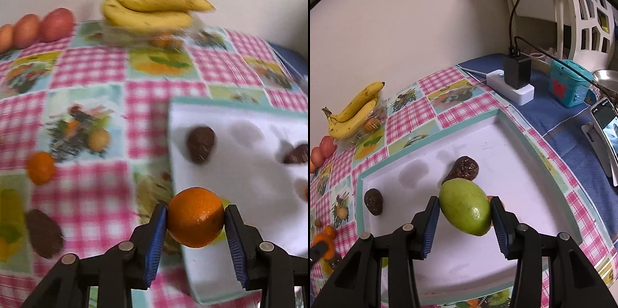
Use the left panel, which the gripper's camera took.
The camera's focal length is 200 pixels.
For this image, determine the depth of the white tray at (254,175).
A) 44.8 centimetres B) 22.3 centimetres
B
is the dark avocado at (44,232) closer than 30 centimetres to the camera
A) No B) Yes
B
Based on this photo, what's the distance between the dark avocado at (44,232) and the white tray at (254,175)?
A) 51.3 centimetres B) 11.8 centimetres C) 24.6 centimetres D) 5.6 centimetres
C
